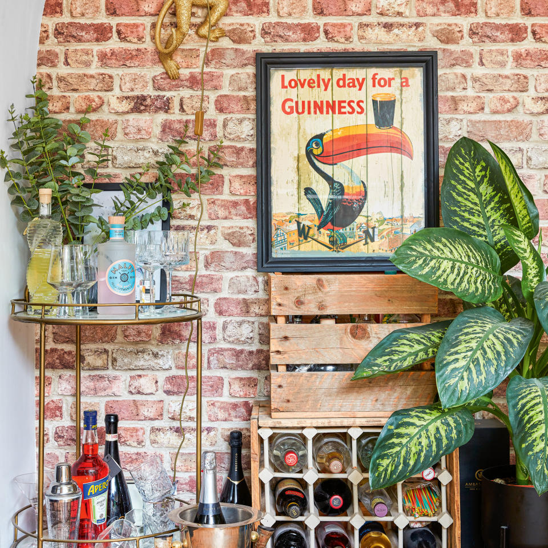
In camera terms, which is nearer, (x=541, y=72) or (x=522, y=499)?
(x=522, y=499)

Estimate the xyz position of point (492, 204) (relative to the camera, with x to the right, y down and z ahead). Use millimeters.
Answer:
(557, -179, 1378)

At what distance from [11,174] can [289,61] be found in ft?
2.82

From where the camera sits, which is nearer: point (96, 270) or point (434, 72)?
point (96, 270)

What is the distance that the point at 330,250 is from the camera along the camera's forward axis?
165 cm

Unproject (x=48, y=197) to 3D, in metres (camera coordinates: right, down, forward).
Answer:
(-0.57, -0.20, 1.37)

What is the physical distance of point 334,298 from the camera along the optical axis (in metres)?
1.43

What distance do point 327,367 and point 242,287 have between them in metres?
0.39

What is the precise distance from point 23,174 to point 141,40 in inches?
21.5

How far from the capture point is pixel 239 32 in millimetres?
1658

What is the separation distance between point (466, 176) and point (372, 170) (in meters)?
0.33

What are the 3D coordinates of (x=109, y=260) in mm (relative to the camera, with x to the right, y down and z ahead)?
(-401, -33, 1318)

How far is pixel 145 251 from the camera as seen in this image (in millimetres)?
1347

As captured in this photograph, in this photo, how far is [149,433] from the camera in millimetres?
1654

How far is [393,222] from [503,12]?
727mm

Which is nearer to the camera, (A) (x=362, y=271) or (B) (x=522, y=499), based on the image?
(B) (x=522, y=499)

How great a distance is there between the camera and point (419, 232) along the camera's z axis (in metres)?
1.25

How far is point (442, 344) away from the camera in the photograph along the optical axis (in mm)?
1149

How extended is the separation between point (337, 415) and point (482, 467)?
1.38 feet

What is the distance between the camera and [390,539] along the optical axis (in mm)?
1465

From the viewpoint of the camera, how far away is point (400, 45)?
166 centimetres
